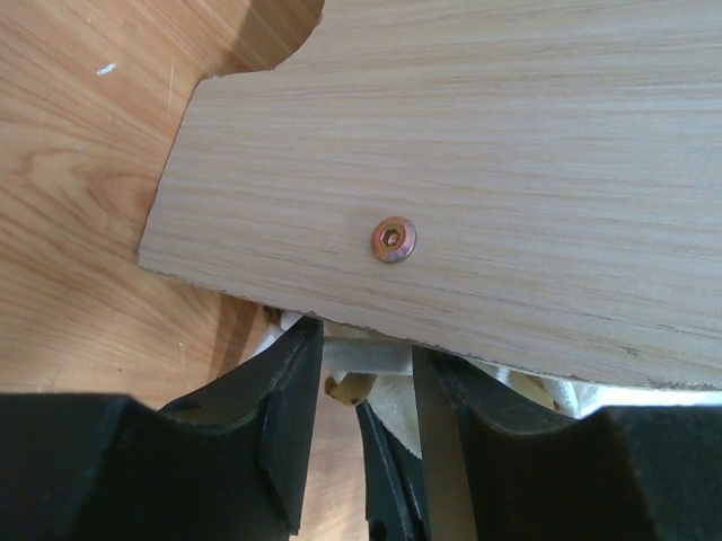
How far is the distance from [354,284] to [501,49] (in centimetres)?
7.0

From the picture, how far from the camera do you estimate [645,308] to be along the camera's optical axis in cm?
8.2

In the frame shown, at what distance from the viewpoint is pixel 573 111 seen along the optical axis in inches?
3.87

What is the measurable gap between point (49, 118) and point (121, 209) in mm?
33

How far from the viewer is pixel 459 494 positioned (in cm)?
6.8

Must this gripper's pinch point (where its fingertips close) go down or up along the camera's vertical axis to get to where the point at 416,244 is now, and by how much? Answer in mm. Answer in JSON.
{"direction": "up", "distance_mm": 26}

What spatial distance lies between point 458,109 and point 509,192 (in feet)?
0.089

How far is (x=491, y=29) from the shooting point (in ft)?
0.371

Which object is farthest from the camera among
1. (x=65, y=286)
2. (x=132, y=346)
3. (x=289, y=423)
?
(x=132, y=346)

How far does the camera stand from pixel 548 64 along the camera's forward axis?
104 millimetres

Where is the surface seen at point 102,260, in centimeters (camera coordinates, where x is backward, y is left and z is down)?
(-14.4, 8.8, -0.4)

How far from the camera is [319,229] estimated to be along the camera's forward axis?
12.1 centimetres

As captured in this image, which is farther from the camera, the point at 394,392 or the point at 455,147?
the point at 394,392

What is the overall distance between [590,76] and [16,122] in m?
0.147

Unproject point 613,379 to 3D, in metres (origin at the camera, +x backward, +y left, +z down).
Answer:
(-0.082, -0.046, 0.020)

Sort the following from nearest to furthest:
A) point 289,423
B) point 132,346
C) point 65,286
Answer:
point 289,423, point 65,286, point 132,346

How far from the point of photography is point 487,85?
109 millimetres

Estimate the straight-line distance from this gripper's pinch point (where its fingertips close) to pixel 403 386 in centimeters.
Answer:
3.4

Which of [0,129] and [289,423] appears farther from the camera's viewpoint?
[0,129]

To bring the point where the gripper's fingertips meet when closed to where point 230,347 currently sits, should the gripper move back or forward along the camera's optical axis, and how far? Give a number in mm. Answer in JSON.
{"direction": "forward", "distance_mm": 52}

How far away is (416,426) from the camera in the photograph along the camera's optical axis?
0.167 metres

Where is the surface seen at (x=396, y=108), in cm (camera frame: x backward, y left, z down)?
(-12.0, -0.8, -4.5)

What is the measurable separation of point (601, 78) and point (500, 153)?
27mm

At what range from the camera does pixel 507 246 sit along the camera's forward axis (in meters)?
0.097

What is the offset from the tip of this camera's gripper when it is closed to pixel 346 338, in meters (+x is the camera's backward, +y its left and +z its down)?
(-0.003, 0.007, 0.004)

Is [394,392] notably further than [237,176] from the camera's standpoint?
Yes

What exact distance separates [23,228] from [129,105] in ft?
0.167
